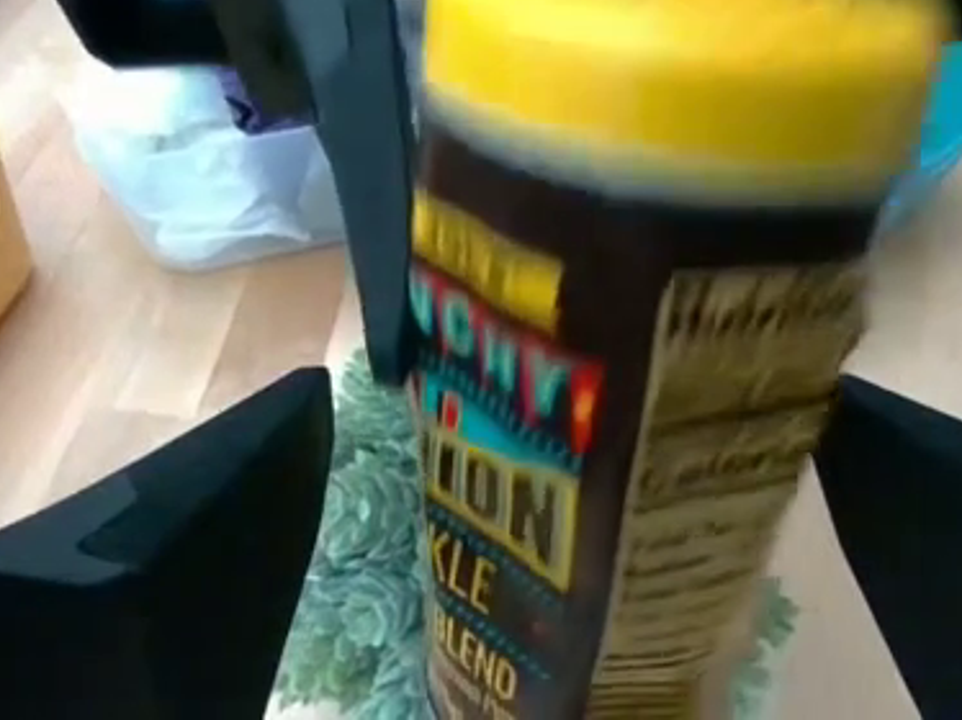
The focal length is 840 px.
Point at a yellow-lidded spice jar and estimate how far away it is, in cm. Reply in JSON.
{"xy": [682, 65], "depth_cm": 5.7}
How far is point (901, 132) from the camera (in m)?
0.062
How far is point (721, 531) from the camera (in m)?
0.081
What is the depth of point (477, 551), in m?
0.089
